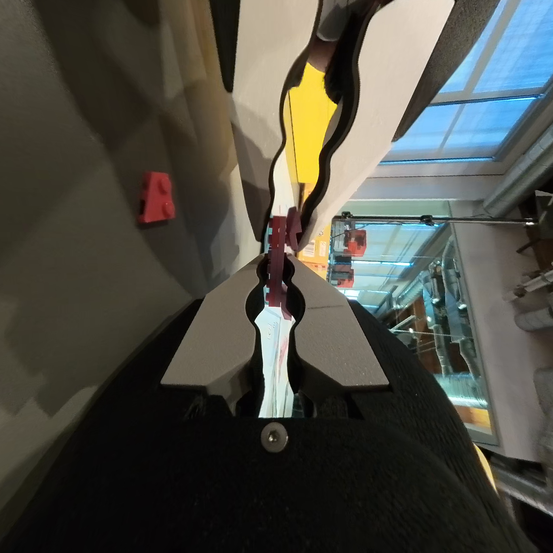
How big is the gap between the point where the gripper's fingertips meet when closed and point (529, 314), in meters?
3.366

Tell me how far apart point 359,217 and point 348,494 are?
3.303 feet

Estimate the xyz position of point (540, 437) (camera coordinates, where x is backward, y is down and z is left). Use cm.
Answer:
(-204.3, 141.4, -232.1)

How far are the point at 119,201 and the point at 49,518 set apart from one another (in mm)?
73

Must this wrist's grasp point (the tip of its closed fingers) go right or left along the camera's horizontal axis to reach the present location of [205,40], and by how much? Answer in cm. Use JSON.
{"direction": "left", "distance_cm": 3.3}

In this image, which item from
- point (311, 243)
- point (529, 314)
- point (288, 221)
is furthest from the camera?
point (529, 314)

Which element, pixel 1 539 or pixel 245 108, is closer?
pixel 1 539

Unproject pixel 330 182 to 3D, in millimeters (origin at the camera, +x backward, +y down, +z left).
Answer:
(-101, -41, -23)

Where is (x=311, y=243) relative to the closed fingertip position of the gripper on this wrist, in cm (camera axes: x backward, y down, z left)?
(-27.7, -4.8, -6.6)

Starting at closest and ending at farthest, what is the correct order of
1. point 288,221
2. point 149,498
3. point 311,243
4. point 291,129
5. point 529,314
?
1. point 149,498
2. point 288,221
3. point 291,129
4. point 311,243
5. point 529,314

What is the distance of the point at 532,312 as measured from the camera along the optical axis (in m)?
2.313

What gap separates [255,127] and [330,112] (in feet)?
0.893

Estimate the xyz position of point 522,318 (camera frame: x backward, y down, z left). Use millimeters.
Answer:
(-2394, 432, -2542)

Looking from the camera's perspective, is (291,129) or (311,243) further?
(311,243)

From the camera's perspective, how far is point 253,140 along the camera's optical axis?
9.3 cm

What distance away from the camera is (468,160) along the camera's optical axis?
2.997 metres

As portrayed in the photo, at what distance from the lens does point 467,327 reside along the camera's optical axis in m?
3.167

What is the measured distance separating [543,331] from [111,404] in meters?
3.699

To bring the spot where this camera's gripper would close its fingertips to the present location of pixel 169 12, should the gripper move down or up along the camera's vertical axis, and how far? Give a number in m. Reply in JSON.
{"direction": "up", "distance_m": 0.084}

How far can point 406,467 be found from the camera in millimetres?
45

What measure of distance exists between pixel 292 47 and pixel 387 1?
0.032 metres

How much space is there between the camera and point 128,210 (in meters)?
0.074

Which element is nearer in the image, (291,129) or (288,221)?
(288,221)

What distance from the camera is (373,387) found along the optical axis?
6.4 cm

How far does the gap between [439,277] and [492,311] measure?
1706 millimetres

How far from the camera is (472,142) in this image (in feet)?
9.439

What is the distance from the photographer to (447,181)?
10.500 feet
